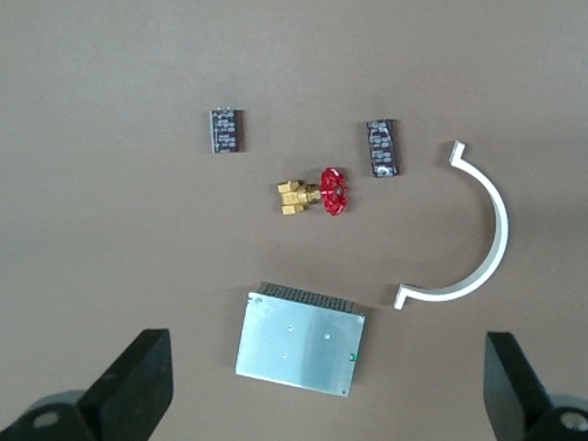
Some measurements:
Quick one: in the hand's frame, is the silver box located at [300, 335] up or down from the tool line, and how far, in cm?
16.7 down

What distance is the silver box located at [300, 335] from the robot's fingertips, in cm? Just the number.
44.3

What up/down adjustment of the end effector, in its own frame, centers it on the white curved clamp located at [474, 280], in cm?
10.8 down

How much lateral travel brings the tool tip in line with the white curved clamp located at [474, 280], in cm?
13.4 to the right

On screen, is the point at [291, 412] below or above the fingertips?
below

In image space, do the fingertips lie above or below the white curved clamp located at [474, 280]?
below

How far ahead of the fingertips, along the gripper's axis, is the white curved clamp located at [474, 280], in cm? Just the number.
41.5

